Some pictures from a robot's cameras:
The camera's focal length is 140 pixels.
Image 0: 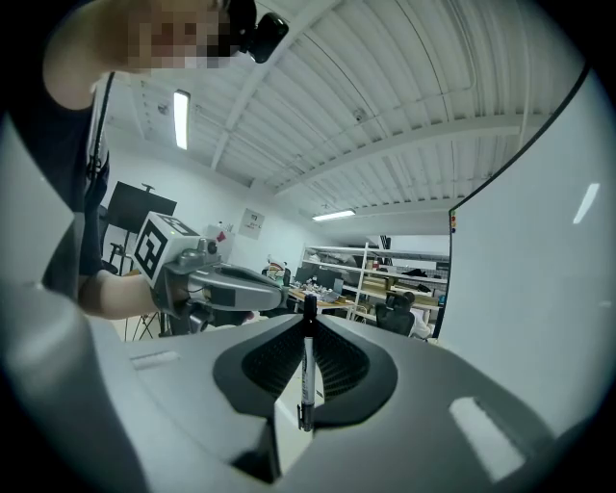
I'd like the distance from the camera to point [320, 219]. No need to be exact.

324 centimeters

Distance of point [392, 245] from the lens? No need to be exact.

486 centimeters

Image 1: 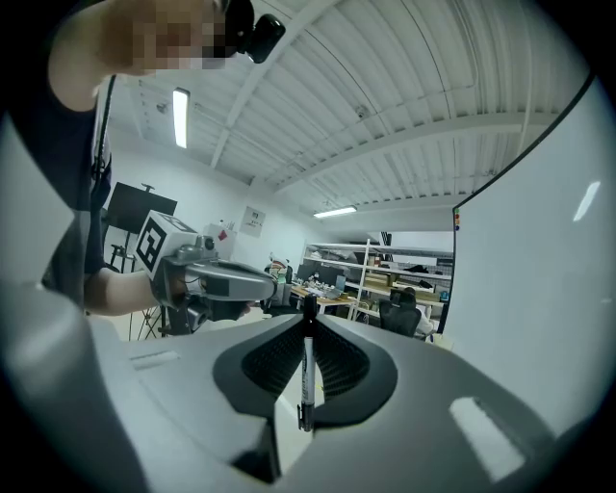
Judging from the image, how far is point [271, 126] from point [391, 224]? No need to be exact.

303 centimeters

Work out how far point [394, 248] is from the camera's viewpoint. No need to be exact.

241 centimeters

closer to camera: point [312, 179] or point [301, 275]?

point [312, 179]

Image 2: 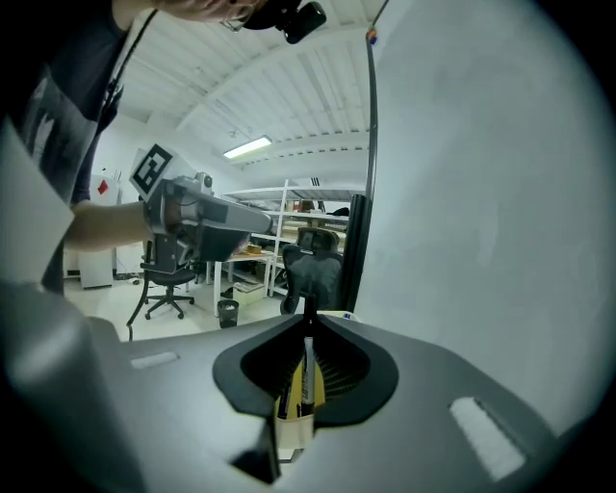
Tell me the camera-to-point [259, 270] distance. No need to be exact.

247 centimeters

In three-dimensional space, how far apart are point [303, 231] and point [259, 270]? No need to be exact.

179 centimeters

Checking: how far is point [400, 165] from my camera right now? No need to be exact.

14 centimeters

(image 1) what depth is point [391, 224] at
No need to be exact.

308 centimeters

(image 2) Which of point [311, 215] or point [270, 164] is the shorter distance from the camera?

point [311, 215]

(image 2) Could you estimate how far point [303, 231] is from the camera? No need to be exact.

100 centimeters

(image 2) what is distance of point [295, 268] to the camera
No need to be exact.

107 centimeters

